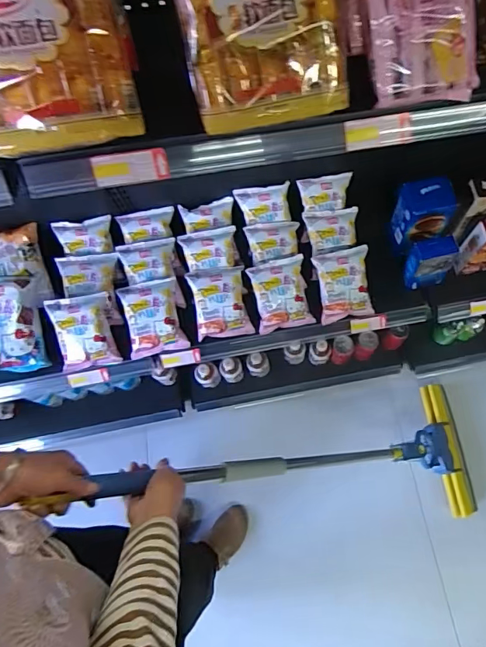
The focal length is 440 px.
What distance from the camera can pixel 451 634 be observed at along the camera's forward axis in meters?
1.19

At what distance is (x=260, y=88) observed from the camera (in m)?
0.50

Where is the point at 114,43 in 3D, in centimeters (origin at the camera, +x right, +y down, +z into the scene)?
(-13.9, -31.4, 49.4)

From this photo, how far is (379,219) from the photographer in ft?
3.43

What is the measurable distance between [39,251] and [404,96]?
2.937 feet

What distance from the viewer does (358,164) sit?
39.98 inches

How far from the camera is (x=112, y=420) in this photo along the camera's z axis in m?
1.38

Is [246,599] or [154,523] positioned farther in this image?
[246,599]

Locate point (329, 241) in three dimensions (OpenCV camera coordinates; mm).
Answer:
(222, -205, 1055)

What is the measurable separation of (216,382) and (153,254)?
0.46 m

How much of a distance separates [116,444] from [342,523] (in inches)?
28.29

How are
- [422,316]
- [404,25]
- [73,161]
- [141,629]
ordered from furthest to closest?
1. [422,316]
2. [73,161]
3. [404,25]
4. [141,629]

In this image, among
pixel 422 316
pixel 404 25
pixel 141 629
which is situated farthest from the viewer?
pixel 422 316

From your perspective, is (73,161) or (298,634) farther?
(298,634)

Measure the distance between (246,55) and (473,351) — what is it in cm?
115.6

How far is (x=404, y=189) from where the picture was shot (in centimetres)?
93.9

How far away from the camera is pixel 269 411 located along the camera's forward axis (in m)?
1.43

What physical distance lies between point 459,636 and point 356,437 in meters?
0.57

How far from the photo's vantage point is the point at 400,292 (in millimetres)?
1051

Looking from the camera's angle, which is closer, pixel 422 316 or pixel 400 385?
pixel 422 316

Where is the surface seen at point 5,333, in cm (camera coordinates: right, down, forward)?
(-51.9, 1.7, 107.0)

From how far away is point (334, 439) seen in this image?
1375 mm

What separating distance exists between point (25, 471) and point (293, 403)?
971 mm
